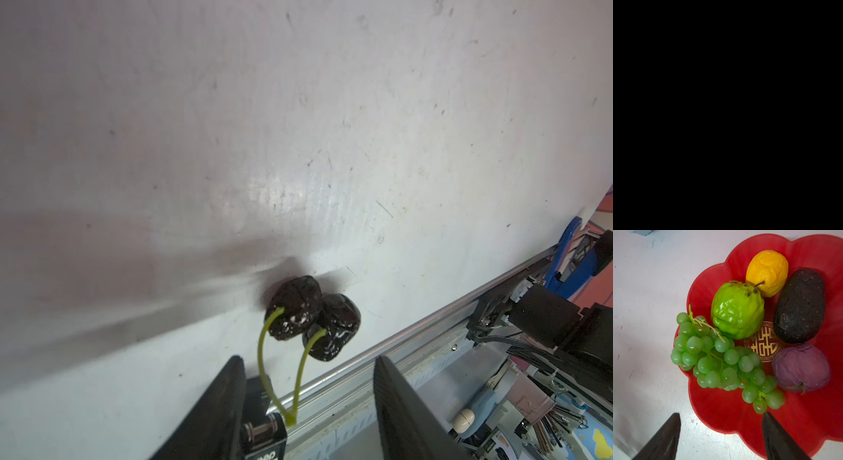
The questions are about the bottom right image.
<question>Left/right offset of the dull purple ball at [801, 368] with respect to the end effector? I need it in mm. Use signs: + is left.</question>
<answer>-84</answer>
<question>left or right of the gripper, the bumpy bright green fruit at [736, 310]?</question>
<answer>right</answer>
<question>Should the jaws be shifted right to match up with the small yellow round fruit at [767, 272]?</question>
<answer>yes</answer>
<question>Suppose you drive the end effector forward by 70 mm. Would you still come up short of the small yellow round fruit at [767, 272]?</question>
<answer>yes</answer>
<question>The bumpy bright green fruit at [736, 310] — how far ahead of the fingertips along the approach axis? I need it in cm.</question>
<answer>8.8</answer>
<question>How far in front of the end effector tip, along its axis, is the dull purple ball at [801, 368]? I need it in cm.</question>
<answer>4.8</answer>
